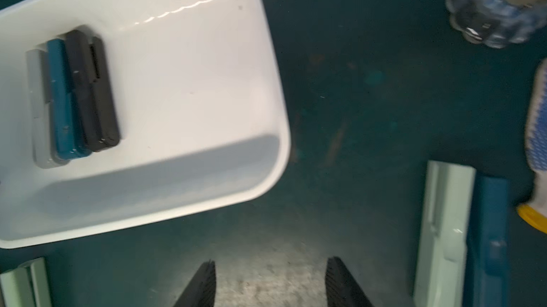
1. If a hook dragged the pale green pliers at (442, 242) horizontally until it reached the nearer side edge of the picture, would it move right or left?
right
2. If this photo were printed as a transparency, would the pale green pliers at (442, 242) appear on the right or left when viewed face-up?
right
3. Would pushing the teal neighbour at (489, 257) toward the gripper mean moving it leftward in the camera's view?
yes
